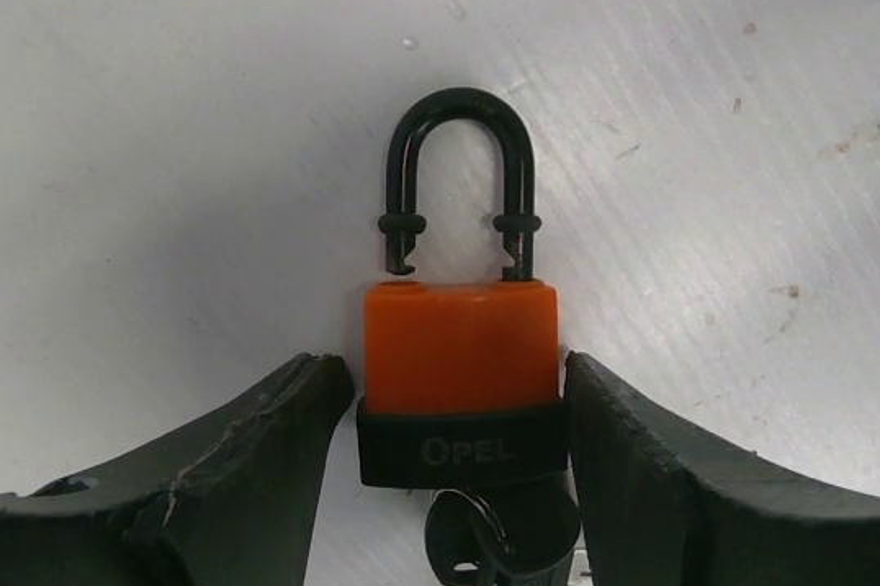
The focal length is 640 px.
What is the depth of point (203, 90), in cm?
13.9
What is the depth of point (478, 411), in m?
0.13
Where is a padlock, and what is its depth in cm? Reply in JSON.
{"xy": [462, 408], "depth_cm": 13.4}
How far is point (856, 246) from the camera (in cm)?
15.4
